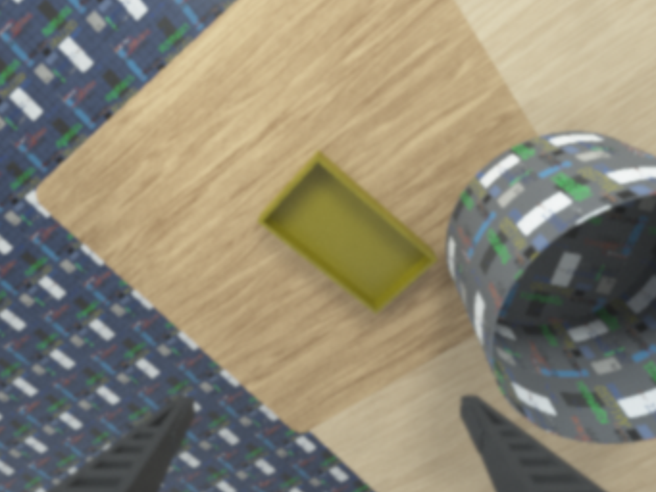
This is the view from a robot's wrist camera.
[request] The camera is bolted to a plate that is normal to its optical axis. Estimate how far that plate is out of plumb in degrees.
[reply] 63
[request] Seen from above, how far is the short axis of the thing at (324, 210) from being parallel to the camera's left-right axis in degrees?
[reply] 52
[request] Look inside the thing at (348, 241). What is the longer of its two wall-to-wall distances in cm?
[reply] 16
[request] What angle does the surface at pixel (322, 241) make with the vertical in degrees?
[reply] 89
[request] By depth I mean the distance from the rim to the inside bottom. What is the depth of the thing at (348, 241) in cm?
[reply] 2
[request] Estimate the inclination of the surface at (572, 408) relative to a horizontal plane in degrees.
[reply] 90
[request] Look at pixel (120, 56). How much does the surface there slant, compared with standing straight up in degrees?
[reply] 90
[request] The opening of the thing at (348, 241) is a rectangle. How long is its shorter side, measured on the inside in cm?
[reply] 9
